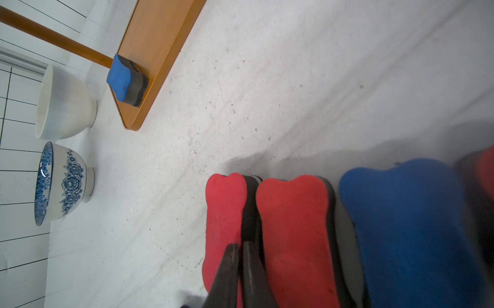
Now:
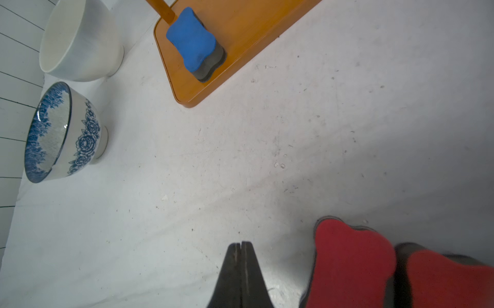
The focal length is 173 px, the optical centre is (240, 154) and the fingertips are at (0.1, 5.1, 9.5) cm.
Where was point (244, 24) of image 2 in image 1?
[155, 51]
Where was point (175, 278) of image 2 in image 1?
[144, 275]
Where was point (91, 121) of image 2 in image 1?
[73, 165]
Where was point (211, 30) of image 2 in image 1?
[138, 64]
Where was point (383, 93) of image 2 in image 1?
[245, 66]
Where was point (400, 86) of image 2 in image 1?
[254, 55]
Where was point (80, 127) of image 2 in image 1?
[63, 172]
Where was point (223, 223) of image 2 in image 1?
[167, 215]
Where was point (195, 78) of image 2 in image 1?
[131, 105]
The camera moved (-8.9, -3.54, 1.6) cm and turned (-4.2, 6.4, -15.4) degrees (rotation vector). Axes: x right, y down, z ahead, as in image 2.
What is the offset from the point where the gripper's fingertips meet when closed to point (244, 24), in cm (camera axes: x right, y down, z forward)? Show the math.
In image 1: (155, 51)
Lens distortion: small
Without the rotation = (155, 51) rotated by (4.2, -6.4, 15.4) degrees = (161, 2)
Parallax in x = 161 - 244 = -83 px
Pixels from centre = 161 - 240 = -79 px
Depth = (focal length * move right - pixels from centre * move ahead) / parallax = (173 * (-8.9) - (-79) * 1.6) / (-83) = (-1539.7 - (-126.4)) / (-83) = -1413.3 / (-83) = 17.0 cm
Right of the camera ~ 0.4 cm
Down from the camera ~ -11.9 cm
Offset = (right, down, depth) - fingertips = (0.4, -11.9, 17.0) - (0.1, 5.1, 9.5) = (0.3, -17.0, 7.5) cm
Would closing now pinch that exact spot? no
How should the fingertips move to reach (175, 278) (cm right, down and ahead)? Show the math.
In image 1: (144, 275)
Lens distortion: small
Without the rotation = (144, 275) rotated by (4.2, -6.4, 15.4) degrees = (93, 233)
Parallax in x = 93 - 175 = -82 px
Pixels from centre = 93 - 240 = -147 px
Depth = (focal length * move right - pixels from centre * move ahead) / parallax = (173 * (-8.9) - (-147) * 1.6) / (-82) = (-1539.7 - (-235.2)) / (-82) = -1304.5 / (-82) = 15.9 cm
Right of the camera ~ -6.0 cm
Down from the camera ~ 10.7 cm
Offset = (right, down, depth) - fingertips = (-6.0, 10.7, 15.9) - (0.1, 5.1, 9.5) = (-6.1, 5.6, 6.4) cm
Would closing now pinch that exact spot? no
